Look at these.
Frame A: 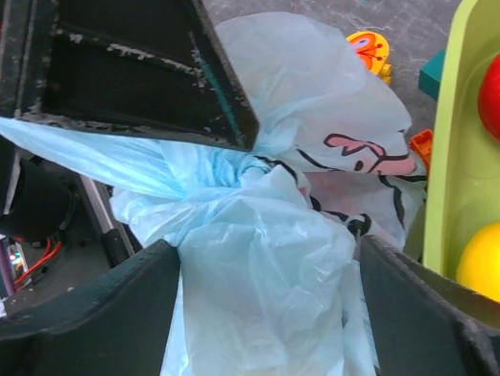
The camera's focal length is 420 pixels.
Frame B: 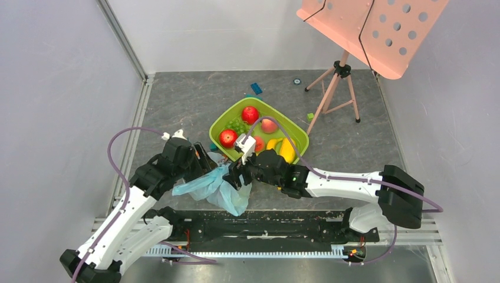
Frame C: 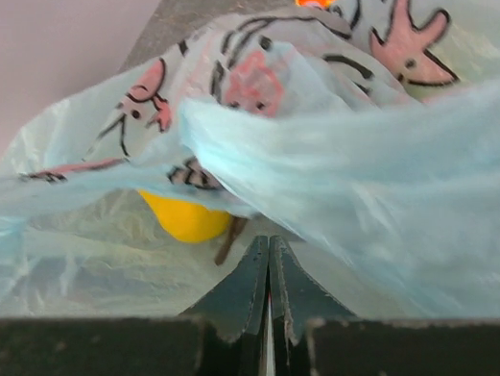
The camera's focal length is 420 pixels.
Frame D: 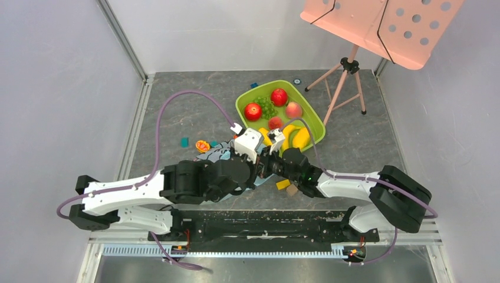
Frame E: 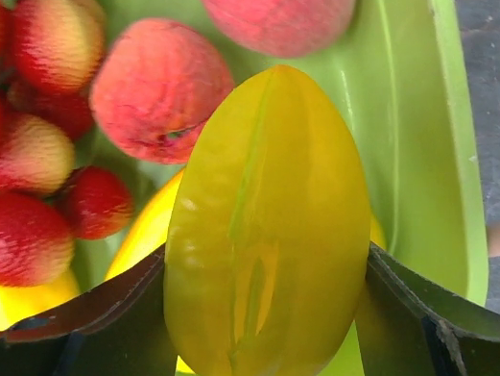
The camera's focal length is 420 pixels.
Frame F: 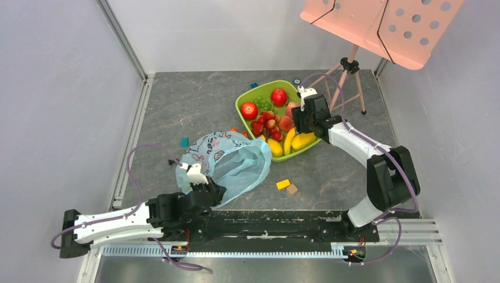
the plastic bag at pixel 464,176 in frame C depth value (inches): 4.4
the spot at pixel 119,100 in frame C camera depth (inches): 10.3
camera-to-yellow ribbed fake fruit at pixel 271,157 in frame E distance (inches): 4.2
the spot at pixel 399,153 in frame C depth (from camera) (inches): 4.5
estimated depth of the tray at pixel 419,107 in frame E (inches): 6.7
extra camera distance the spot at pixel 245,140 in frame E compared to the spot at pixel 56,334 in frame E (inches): 1.6
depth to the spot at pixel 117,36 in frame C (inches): 24.6
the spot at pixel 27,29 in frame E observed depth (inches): 6.2
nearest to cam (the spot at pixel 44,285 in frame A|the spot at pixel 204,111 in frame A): spot at pixel 204,111 in frame A
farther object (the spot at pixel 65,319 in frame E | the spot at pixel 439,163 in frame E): spot at pixel 439,163 in frame E
